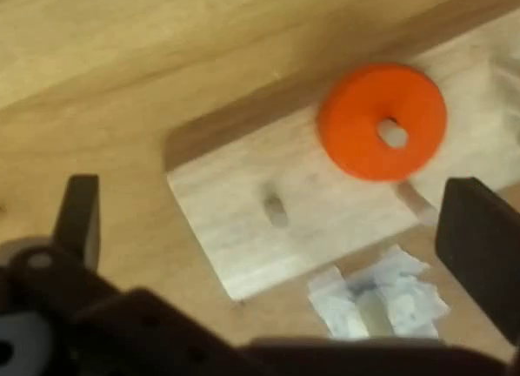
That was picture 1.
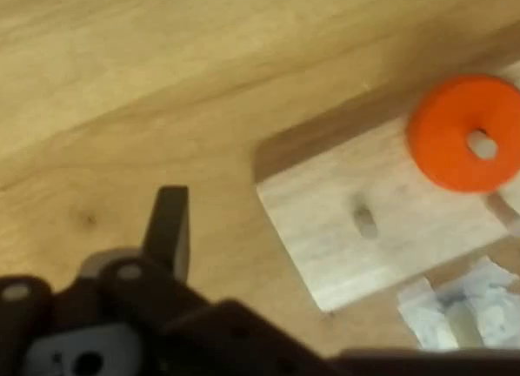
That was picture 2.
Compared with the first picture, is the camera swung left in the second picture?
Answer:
yes
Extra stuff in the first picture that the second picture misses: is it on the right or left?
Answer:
right
